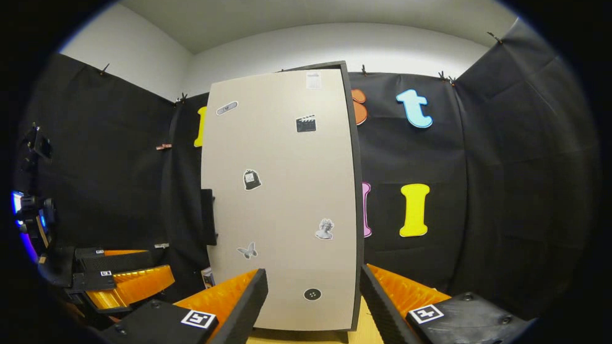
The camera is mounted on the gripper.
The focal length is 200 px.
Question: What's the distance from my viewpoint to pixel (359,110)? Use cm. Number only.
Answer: 94.5

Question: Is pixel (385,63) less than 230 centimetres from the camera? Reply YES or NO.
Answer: YES.

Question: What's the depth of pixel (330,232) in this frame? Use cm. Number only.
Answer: 39.6

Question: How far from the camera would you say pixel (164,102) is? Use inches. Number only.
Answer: 43.9

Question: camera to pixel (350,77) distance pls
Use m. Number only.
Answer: 1.001

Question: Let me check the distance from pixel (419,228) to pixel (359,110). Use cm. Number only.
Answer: 74.5

